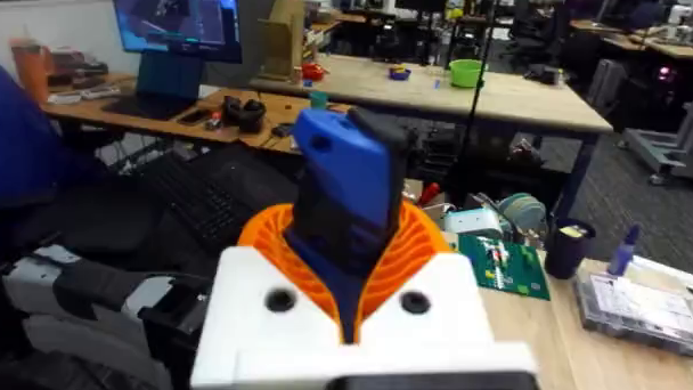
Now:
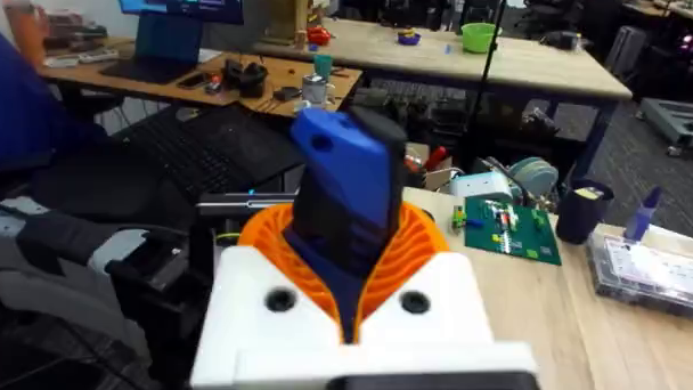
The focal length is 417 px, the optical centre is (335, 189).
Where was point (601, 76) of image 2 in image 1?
[583, 111]
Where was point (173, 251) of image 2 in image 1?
[199, 297]
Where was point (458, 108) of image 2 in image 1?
[448, 138]
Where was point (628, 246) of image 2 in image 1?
[611, 282]
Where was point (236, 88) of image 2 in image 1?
[235, 124]
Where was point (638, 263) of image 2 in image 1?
[621, 298]
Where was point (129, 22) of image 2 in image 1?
[130, 59]
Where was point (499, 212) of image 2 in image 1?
[491, 249]
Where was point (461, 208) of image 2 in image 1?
[454, 244]
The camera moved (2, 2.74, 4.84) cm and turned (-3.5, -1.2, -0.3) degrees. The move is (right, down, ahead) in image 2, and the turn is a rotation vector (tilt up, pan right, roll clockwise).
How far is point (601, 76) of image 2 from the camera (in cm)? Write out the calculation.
In image 1: (583, 111)
Lens distortion: small
With the camera's turn undone = (583, 111) rotated by (3.5, 1.2, 0.3) degrees = (599, 84)
Parallax in y = 84 - 76 = 8 px, too small to triangulate
Estimated depth ~ 214.5 cm
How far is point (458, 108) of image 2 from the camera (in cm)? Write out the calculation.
In image 1: (448, 138)
Lens distortion: small
With the camera's turn undone = (448, 138) rotated by (3.5, 1.2, 0.3) degrees = (459, 112)
Parallax in y = 112 - 108 = 4 px, too small to triangulate
Estimated depth ~ 283.1 cm
